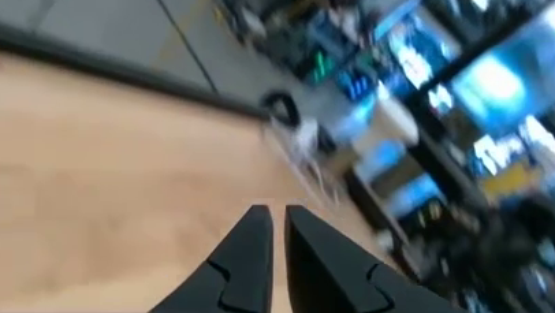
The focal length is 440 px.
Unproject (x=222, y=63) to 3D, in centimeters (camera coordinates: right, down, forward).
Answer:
(-41.0, -68.0, 319.8)

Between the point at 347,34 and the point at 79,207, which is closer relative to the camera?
the point at 79,207

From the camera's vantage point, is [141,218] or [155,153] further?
[155,153]

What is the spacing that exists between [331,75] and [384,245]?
3302mm

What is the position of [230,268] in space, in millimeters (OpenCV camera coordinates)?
(-8, 18, 72)

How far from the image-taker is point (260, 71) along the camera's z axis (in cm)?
377.4

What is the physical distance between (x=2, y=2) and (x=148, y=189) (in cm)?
192.1

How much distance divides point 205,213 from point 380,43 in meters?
3.65

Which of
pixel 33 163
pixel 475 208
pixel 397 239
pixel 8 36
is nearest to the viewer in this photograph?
pixel 33 163

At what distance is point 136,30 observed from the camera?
2.52 metres

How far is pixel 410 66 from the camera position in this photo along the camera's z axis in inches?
149.75

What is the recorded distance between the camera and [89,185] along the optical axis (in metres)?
0.34

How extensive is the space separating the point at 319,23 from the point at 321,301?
3969 mm

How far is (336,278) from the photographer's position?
0.232 feet

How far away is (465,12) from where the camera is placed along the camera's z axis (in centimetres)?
363.7

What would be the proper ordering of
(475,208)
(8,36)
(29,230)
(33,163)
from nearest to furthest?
(29,230), (33,163), (8,36), (475,208)

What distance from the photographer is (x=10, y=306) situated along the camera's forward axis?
9.00 inches

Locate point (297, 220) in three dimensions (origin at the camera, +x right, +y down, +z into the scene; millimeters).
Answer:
(4, 14, 95)

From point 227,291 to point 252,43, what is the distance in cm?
402.5

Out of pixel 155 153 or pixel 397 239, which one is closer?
pixel 155 153

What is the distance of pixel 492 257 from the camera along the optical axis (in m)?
0.71

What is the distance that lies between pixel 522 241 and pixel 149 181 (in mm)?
546

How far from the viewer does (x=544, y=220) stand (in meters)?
0.66
